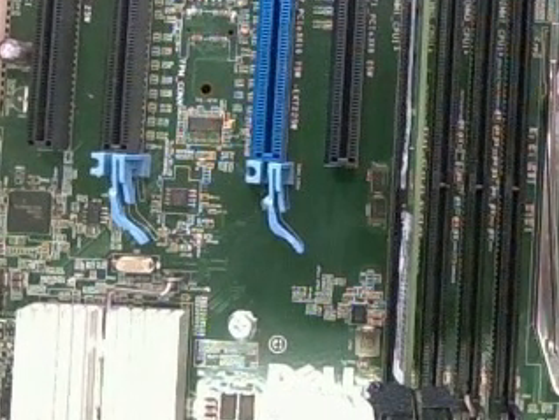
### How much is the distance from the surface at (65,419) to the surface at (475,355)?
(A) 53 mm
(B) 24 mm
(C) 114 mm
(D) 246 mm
(C) 114 mm

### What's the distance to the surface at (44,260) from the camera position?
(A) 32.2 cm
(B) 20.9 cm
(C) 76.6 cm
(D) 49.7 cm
(B) 20.9 cm

